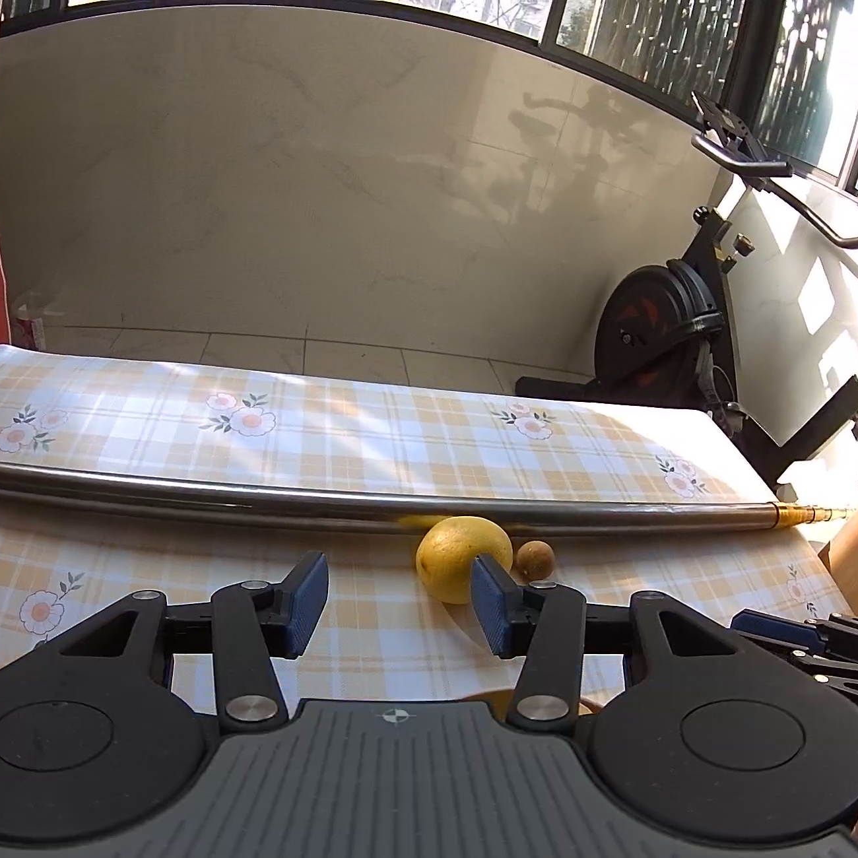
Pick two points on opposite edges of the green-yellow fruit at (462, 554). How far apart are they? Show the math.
Actual span ≈ 5.7 cm
Endpoints: (425, 586), (496, 525)
Span in pixels = √((496 - 425)² + (586 - 525)²) = 94 px
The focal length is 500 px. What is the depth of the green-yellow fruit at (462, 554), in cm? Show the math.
Distance = focal length × actual span / span in pixels = 500 × 5.7 / 94 = 30.3 cm
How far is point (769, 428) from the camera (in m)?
1.024
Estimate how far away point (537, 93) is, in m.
1.058
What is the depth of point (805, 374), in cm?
93.8
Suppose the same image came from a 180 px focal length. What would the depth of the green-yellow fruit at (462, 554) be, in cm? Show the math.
Distance = focal length × actual span / span in pixels = 180 × 5.7 / 94 = 10.9 cm
